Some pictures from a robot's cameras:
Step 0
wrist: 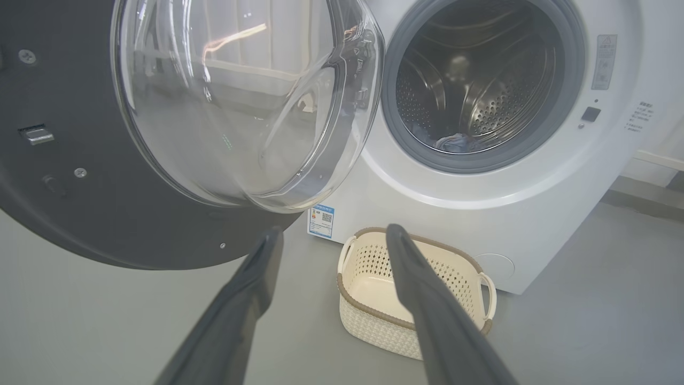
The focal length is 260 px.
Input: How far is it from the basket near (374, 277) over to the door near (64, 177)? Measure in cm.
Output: 58.5
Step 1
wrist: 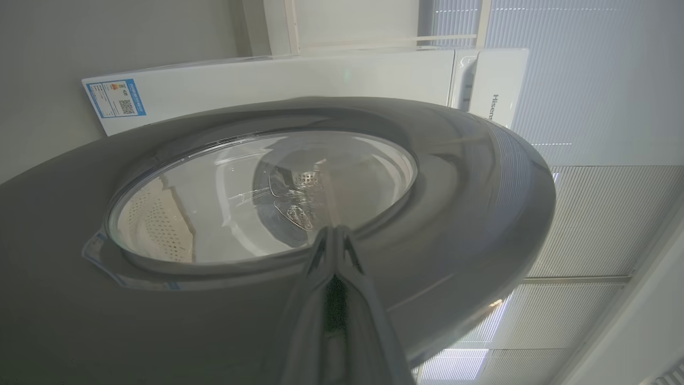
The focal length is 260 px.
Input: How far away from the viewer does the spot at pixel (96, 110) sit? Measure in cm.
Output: 47.3
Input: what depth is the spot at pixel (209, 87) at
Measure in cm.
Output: 44.9
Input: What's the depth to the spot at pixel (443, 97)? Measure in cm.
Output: 41.1
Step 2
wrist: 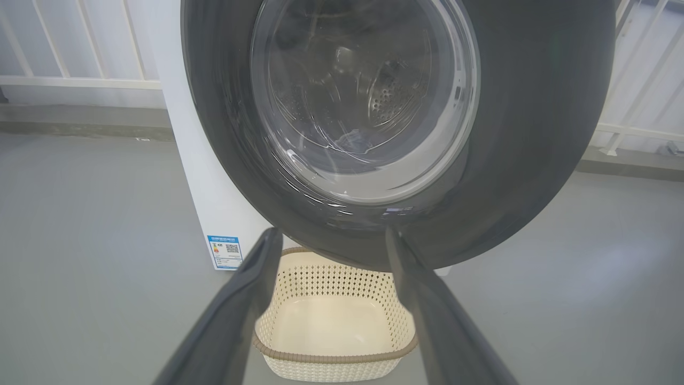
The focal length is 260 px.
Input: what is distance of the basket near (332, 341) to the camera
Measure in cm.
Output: 50.9
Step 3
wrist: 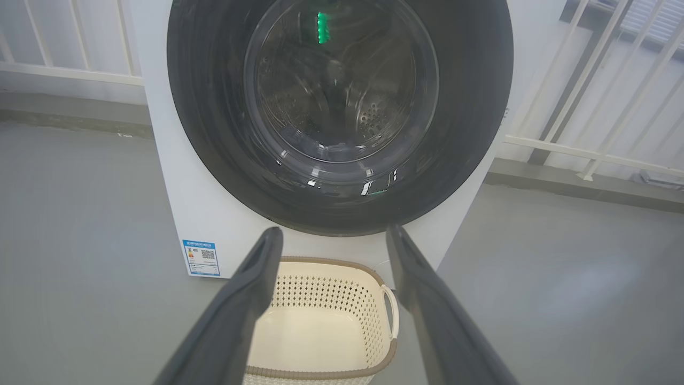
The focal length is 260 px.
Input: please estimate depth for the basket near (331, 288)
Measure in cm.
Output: 55.4
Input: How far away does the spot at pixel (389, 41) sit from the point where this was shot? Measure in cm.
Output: 35.8
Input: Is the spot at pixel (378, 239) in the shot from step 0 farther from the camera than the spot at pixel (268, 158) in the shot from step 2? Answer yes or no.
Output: Yes
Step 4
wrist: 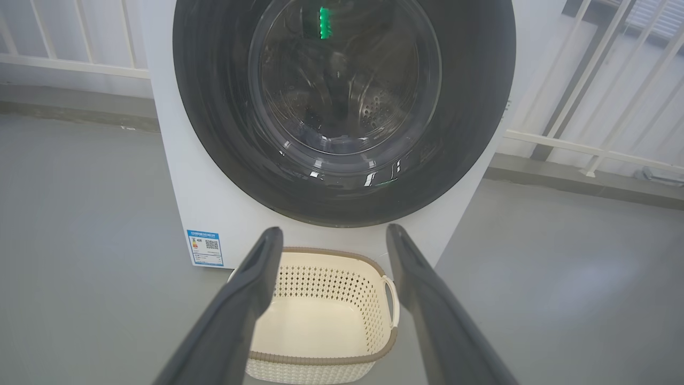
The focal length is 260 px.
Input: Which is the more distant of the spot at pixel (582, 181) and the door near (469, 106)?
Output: spot at pixel (582, 181)
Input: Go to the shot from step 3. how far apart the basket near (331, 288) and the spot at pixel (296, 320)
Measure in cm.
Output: 9.9
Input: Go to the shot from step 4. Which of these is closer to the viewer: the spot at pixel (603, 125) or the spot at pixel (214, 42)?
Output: spot at pixel (214, 42)
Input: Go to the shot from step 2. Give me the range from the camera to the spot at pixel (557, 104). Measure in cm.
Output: 21.0
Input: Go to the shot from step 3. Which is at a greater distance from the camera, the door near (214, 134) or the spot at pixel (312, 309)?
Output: spot at pixel (312, 309)
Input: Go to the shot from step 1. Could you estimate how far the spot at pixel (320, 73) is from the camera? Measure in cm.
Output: 41.8
